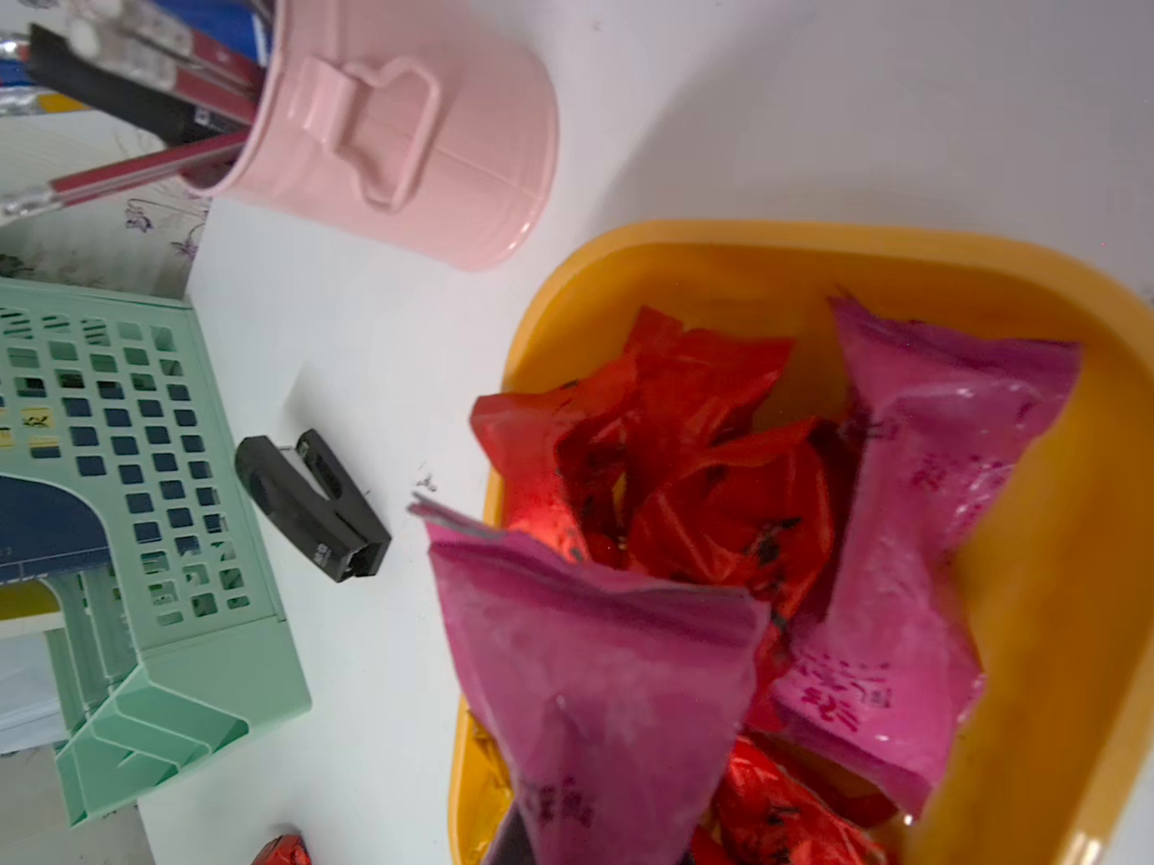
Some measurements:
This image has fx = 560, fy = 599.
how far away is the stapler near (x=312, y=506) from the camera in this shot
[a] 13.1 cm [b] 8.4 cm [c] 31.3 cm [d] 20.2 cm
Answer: c
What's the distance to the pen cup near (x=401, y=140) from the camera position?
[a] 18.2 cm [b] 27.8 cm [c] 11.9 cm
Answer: a
